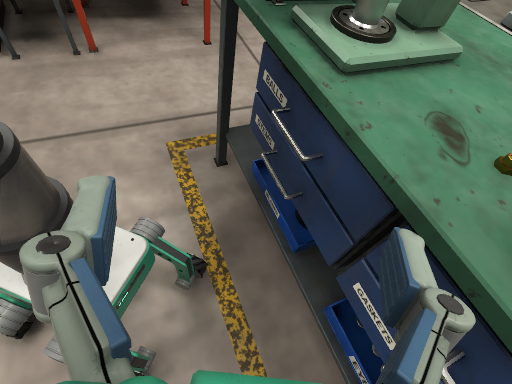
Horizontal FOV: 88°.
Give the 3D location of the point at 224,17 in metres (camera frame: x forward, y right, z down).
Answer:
(0.833, -0.098, -0.546)

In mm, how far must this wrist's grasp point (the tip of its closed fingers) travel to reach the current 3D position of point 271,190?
965

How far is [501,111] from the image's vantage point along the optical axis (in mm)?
498

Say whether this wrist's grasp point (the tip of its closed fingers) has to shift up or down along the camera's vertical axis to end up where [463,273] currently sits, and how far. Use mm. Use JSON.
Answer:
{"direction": "down", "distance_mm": 79}

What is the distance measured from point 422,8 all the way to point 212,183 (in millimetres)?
1034

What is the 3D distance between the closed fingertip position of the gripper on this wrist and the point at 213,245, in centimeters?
107.4

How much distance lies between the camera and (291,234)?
3.045ft

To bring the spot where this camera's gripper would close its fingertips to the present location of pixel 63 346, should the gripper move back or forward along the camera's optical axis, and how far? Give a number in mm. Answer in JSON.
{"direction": "back", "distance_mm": 67}

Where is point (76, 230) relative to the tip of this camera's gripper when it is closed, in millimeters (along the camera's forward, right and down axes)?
(-45, -55, -3)

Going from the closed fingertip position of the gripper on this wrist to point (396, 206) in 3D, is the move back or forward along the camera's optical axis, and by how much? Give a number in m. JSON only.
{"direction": "forward", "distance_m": 0.244}

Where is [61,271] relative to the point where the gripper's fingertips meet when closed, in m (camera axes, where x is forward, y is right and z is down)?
(-0.058, -0.050, 0.006)

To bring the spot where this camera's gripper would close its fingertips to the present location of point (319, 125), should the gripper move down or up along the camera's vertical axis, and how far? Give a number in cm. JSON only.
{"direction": "up", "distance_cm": 14.0}

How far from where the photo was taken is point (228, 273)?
110.2 centimetres

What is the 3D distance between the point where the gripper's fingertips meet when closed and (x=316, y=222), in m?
0.498

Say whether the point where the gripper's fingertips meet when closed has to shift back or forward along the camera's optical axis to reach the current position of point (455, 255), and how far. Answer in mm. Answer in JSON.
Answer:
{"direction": "forward", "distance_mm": 184}

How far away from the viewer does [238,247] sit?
1.173 meters

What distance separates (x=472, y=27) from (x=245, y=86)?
4.365 ft

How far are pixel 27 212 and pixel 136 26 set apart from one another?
7.184 ft

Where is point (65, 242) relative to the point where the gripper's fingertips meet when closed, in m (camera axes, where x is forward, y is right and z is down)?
(-0.051, -0.054, 0.000)

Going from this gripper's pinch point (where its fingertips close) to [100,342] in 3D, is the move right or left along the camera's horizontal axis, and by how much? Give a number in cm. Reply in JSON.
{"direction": "left", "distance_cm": 3.3}
